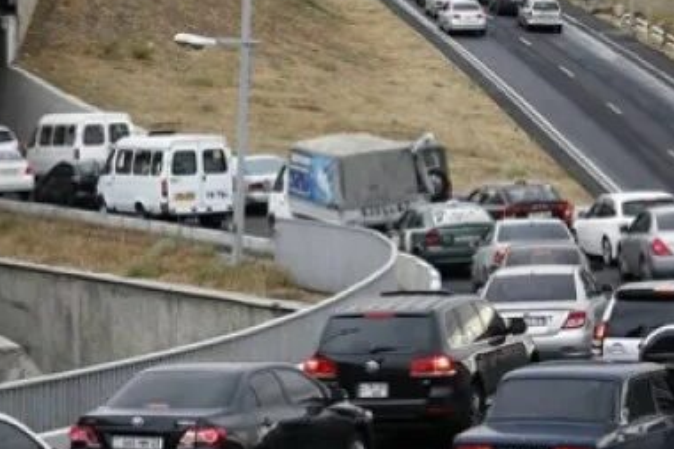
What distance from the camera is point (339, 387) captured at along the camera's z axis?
28923 mm

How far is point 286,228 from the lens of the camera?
47.7 m

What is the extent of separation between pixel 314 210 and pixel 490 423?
102ft

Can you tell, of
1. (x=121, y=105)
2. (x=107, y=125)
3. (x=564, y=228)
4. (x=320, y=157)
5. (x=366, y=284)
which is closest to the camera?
(x=366, y=284)

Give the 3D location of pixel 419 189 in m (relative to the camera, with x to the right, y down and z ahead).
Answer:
(1.53, -0.66, 56.75)

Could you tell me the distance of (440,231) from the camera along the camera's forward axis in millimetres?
50102

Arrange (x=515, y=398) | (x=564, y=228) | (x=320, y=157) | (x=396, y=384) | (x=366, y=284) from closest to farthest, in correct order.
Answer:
(x=515, y=398)
(x=396, y=384)
(x=366, y=284)
(x=564, y=228)
(x=320, y=157)

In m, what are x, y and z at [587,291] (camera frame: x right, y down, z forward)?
(3.14, 0.84, 38.29)

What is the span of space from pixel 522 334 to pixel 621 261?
1749 cm

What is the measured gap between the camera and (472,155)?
7470 centimetres

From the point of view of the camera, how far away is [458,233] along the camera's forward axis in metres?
50.1

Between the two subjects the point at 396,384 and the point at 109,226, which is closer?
the point at 396,384

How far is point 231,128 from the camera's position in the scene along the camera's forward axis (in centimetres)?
7744

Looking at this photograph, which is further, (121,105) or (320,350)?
(121,105)

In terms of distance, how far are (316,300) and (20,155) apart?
20.3 meters

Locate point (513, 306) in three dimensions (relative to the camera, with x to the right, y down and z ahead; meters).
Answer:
(2.07, 0.96, 35.92)

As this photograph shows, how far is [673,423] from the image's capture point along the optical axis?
25.2 m

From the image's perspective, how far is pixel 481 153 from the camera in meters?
75.0

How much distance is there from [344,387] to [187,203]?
2986 cm

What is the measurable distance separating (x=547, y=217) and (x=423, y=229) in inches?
95.1

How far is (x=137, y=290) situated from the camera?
4673 centimetres

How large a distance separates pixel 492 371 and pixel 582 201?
37879 mm
